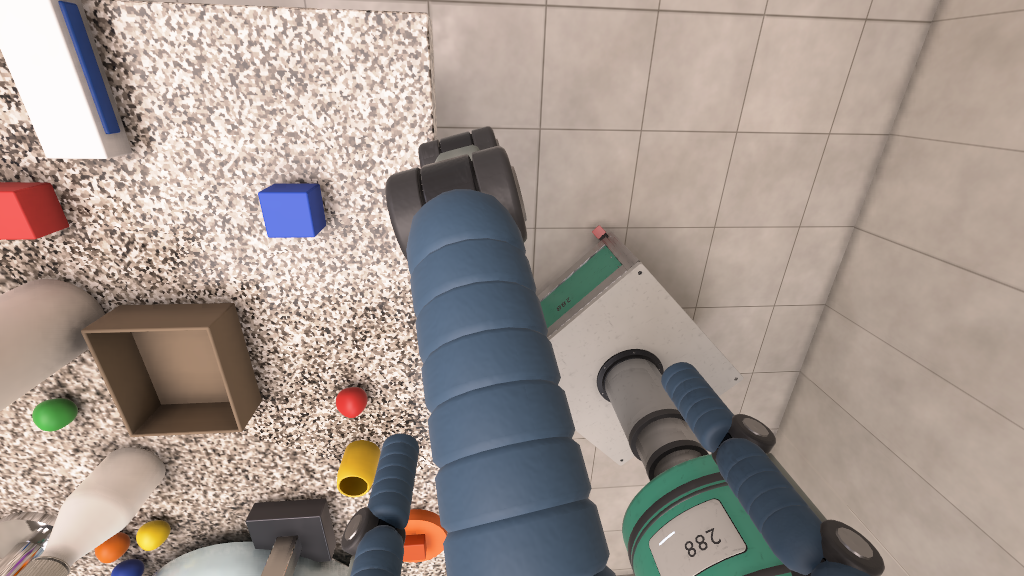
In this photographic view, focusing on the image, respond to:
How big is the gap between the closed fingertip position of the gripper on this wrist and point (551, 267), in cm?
127.7

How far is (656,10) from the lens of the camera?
114.8 centimetres

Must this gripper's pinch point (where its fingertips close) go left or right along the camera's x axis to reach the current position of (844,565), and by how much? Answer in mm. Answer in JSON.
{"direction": "right", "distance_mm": 80}

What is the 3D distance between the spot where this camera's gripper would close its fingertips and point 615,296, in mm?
1006

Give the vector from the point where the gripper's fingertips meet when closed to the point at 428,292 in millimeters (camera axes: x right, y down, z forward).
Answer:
(-13, -22, -124)

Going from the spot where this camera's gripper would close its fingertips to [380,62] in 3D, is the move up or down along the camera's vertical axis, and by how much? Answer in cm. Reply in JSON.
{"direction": "up", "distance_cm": 23.1}

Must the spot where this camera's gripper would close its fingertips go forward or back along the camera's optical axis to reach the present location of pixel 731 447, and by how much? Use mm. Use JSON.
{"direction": "back", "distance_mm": 31}

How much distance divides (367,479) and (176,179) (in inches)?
15.75

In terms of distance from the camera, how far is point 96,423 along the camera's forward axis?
542 millimetres

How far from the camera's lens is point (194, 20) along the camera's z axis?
37.5 cm

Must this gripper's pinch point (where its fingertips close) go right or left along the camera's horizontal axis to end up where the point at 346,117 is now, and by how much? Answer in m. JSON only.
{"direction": "left", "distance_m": 0.163}

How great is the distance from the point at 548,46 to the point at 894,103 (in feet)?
3.524

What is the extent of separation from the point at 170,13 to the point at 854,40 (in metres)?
1.591

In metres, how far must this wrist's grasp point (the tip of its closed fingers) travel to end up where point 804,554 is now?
0.107

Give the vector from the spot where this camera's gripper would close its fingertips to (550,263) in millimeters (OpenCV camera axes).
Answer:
(124, -103, 1260)

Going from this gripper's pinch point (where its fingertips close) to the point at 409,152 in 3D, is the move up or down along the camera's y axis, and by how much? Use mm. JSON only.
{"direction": "up", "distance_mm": 159}

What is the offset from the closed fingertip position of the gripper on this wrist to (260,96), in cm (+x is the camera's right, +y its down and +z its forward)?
(-23.8, -20.1, 23.0)

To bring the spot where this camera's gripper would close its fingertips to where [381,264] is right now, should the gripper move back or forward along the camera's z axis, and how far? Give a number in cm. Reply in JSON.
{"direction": "forward", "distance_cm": 31.2}

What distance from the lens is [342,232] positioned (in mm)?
467

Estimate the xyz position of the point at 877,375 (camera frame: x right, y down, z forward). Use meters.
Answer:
(1.185, 0.284, 1.406)
